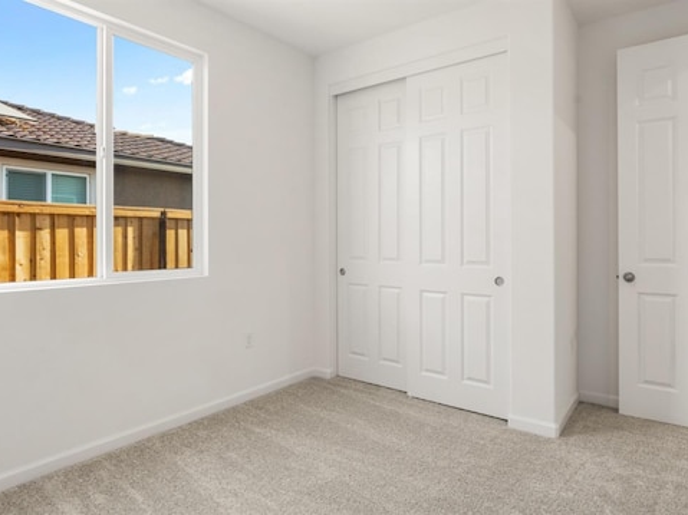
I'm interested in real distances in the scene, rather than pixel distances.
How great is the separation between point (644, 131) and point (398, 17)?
1.77 m

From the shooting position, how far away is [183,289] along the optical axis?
294 cm

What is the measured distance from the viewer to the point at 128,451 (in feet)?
8.45

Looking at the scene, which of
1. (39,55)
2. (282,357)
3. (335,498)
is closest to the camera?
(335,498)

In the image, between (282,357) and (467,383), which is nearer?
(467,383)

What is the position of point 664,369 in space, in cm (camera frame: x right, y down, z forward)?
(201, 70, 273)

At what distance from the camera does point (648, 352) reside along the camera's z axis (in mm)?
2787

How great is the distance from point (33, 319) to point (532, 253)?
266 centimetres

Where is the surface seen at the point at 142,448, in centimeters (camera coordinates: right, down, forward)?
(-111, 106, 261)

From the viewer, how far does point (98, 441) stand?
254 cm

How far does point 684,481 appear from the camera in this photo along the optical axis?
6.72ft

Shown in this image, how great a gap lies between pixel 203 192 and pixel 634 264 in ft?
9.39

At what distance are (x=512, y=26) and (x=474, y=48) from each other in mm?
263

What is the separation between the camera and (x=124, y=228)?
110 inches

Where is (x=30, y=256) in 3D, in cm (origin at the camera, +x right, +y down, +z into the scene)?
(-158, -1, 242)

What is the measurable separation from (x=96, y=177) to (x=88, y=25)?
83cm

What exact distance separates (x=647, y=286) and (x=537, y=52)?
5.29 ft

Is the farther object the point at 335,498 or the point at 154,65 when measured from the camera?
the point at 154,65

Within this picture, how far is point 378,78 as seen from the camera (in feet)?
11.2

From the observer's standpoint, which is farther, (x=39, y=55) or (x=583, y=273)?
(x=583, y=273)

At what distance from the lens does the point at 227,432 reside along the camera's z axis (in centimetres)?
278

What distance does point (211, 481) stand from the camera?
2.22 m

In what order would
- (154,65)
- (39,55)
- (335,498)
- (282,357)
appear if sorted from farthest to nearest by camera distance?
(282,357) > (154,65) > (39,55) > (335,498)
